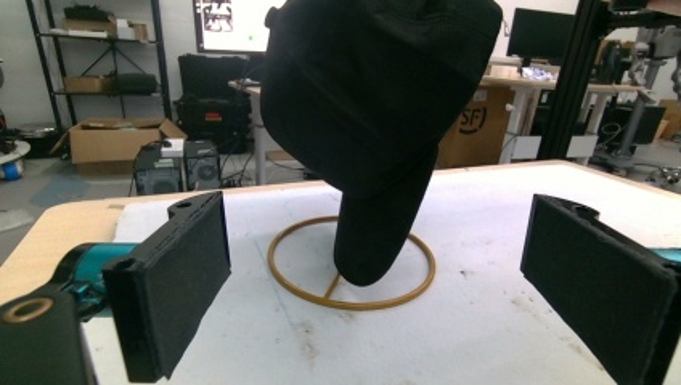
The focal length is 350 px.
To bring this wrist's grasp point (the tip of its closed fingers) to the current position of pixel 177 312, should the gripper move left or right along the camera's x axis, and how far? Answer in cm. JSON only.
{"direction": "left", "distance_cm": 4.3}

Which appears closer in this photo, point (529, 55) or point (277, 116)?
point (277, 116)

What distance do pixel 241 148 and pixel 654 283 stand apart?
9.442 ft

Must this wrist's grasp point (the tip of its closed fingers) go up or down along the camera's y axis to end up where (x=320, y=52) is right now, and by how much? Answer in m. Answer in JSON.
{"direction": "up", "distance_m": 0.089}

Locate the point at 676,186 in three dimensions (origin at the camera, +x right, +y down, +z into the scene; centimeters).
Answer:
(280.7, -3.5, 287.1)

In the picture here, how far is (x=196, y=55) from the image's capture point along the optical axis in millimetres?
2689

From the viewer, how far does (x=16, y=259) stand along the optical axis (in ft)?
1.054

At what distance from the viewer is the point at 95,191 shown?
6.498 feet

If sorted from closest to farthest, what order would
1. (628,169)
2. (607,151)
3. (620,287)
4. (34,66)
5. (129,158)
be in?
(620,287) → (129,158) → (34,66) → (628,169) → (607,151)

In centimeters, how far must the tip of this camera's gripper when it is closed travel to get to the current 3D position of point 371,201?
13.6

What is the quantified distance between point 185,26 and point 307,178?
1613 millimetres

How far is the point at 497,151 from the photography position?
111.33 inches

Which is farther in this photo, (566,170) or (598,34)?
(598,34)

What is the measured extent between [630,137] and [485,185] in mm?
3831

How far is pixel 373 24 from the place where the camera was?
0.192 meters

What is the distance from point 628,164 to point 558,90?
2425 mm

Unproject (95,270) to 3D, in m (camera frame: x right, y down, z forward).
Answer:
(-0.049, 0.016, 0.069)

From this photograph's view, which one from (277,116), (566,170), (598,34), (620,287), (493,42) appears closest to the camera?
(620,287)

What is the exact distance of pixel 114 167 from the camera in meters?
2.225

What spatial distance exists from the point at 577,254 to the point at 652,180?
153.82 inches

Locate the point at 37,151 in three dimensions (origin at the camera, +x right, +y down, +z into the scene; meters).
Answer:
(-2.148, -0.282, 2.457)

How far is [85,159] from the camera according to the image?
2110 mm

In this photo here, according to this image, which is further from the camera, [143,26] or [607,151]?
[607,151]

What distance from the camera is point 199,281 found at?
7.9 centimetres

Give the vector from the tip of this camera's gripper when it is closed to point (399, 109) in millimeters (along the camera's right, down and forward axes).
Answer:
(25, -54, 91)

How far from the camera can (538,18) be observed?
9.257 feet

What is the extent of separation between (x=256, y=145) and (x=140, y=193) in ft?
2.134
